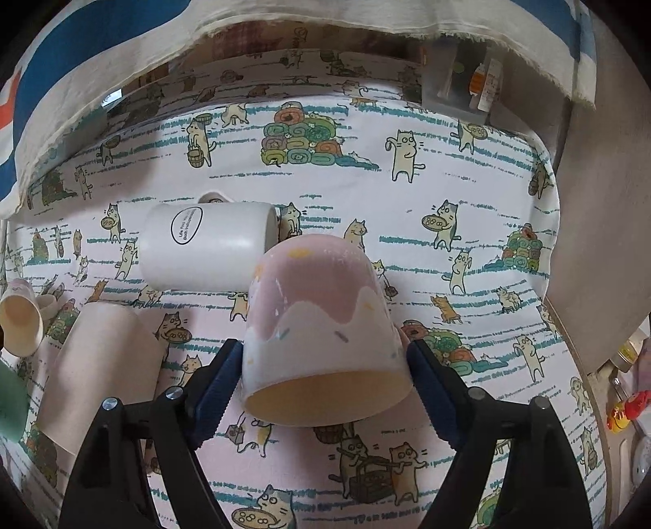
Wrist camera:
Can I get the width of the pink cup located at (322, 326)? 6.8 cm
As seen in the photo, which lies farther from the camera: the white mug located at (204, 248) or the pink cup located at (322, 326)? the white mug
What depth does the camera see the table located at (468, 134) at? 18.9 cm
